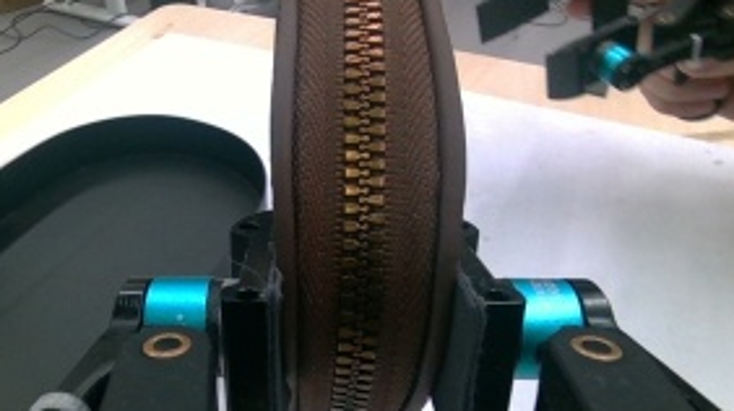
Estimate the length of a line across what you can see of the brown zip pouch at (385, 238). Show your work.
Physical size ~ 2.8 cm
Opposite edges: (274, 238), (462, 238)
Size in pixels = 462 - 274 = 188 px
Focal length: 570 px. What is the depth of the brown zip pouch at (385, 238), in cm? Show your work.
Depth = focal length * physical size / size in pixels = 570 * 2.8 / 188 = 8.5 cm
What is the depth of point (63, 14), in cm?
222.7
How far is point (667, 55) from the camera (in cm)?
22.7
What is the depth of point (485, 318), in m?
0.08
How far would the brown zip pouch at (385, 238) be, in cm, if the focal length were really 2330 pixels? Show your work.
Depth = focal length * physical size / size in pixels = 2330 * 2.8 / 188 = 34.7 cm
